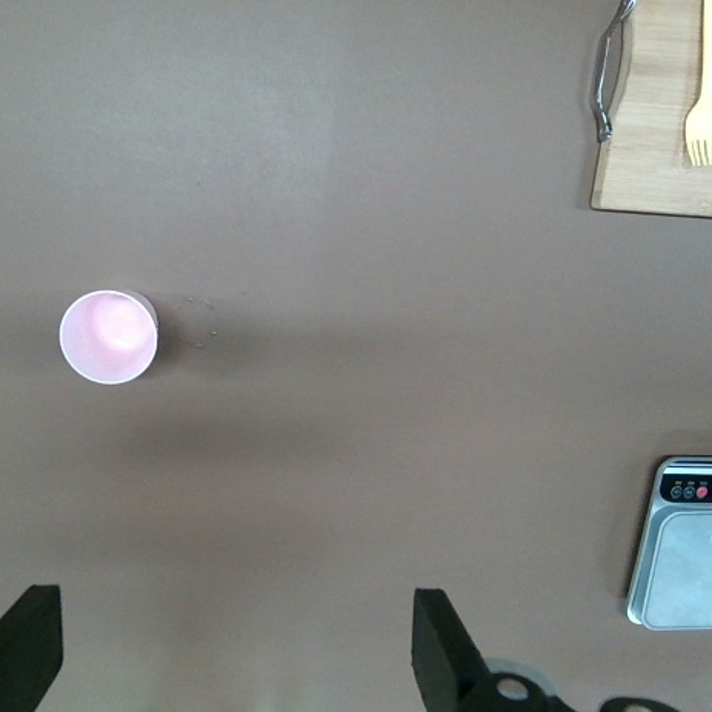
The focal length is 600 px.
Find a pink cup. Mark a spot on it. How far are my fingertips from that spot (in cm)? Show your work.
Where the fingertips would meet: at (241, 601), depth ≈ 16.4 cm
Pink cup: at (108, 331), depth ≈ 54.7 cm
Forward = object depth - fingertip depth = 54.7 - 16.4 = 38.3 cm
Right of the fingertips ≈ -14.6 cm
Down from the fingertips ≈ -10.3 cm
Distance = √(forward² + right² + down²) = √(38.3² + (-14.6)² + (-10.3)²) = 42.3 cm
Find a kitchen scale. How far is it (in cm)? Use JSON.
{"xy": [698, 575], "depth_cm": 64.2}
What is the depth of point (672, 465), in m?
0.621
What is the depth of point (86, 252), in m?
0.535
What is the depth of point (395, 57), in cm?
51.2
